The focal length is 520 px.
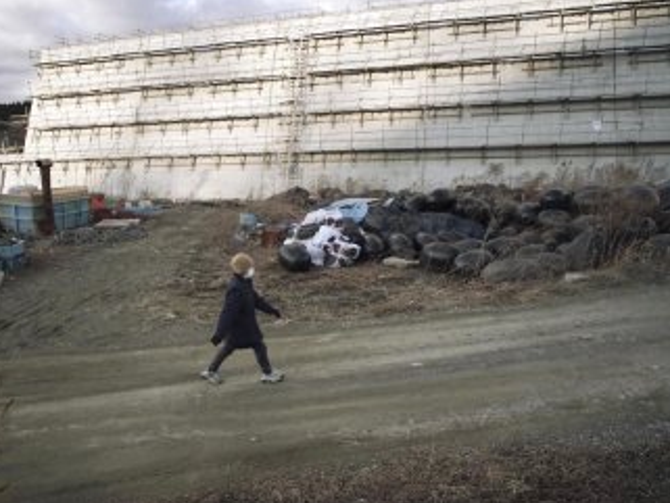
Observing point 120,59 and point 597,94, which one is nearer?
point 597,94

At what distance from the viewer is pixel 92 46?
33.6 m

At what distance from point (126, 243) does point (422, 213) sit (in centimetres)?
1011

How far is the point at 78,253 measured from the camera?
16.1 metres

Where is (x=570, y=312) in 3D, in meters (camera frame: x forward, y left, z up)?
(9.47, -3.97, -1.08)

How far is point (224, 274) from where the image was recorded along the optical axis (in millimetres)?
13330

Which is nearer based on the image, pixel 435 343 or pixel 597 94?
pixel 435 343

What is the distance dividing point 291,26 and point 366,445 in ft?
94.1

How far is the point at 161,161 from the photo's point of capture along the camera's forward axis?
30796 millimetres

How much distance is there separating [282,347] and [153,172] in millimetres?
25471

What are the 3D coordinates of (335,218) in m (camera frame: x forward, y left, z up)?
(15.49, 0.11, 0.93)

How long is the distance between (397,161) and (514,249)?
1506cm

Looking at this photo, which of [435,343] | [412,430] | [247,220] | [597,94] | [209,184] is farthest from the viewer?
[209,184]

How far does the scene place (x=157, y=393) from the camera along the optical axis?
674 centimetres

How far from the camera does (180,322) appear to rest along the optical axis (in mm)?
9824

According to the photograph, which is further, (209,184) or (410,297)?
(209,184)

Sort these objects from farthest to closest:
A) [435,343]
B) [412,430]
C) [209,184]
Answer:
[209,184], [435,343], [412,430]

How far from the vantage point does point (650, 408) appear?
5.86 m

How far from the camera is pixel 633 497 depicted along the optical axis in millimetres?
4273

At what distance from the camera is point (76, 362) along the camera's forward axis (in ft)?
26.3

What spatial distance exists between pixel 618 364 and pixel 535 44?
22627 mm

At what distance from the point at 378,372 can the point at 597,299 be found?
197 inches

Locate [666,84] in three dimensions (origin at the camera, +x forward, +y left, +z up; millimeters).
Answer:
(24478, -13813, 6960)
